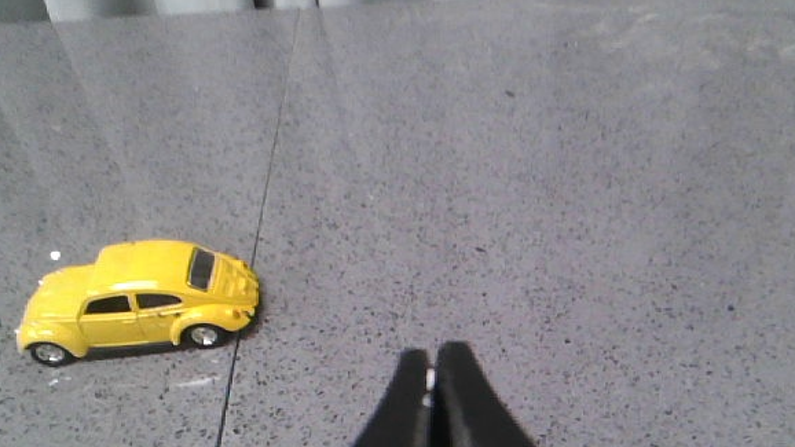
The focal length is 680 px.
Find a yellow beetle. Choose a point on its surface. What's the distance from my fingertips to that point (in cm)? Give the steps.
Where the fingertips would meet: pixel (447, 398), depth ≈ 11.7 cm
Yellow beetle: pixel (151, 290), depth ≈ 30.3 cm
Ahead = object depth - fingertip depth = 30.3 - 11.7 = 18.6 cm
Right of the fingertips ≈ -12.7 cm
Down from the fingertips ≈ 0.3 cm
Distance = √(ahead² + right² + down²) = √(18.6² + (-12.7)² + 0.3²) = 22.5 cm
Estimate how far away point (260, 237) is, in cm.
38.4
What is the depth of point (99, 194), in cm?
42.0
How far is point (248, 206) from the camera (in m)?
0.405
